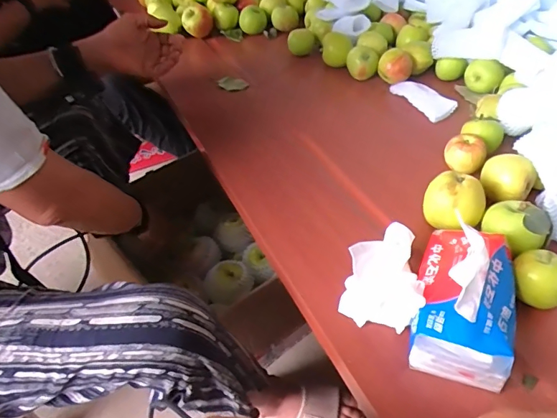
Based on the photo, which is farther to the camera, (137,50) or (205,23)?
(205,23)

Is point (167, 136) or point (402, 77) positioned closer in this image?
point (402, 77)

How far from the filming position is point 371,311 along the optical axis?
454mm

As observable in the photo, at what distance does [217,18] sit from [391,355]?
847mm

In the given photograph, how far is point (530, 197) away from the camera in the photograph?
0.553 meters

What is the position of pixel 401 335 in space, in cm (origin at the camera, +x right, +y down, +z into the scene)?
(12.6, 12.9, 43.6)

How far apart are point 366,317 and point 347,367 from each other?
5.5 cm

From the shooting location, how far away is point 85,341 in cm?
42.8

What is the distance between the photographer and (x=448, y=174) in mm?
518

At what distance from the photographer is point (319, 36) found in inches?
35.38

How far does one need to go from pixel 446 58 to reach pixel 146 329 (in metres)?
0.707

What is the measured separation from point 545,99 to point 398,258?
1.239 feet

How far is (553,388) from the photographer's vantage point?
39.9 centimetres

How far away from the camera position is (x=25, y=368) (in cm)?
43.8

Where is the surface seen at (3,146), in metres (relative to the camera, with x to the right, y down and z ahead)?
(-0.294, -0.067, 0.496)

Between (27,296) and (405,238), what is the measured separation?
16.38 inches

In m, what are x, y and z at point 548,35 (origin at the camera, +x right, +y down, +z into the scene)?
(0.499, -0.320, 0.768)

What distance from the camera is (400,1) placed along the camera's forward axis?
94.4 cm

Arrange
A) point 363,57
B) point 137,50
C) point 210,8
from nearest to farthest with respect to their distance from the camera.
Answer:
1. point 137,50
2. point 363,57
3. point 210,8

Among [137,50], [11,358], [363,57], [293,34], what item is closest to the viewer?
[11,358]

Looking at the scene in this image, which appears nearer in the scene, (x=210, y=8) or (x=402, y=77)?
(x=402, y=77)

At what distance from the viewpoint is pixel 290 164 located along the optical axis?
66.6 centimetres

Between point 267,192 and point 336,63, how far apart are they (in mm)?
392
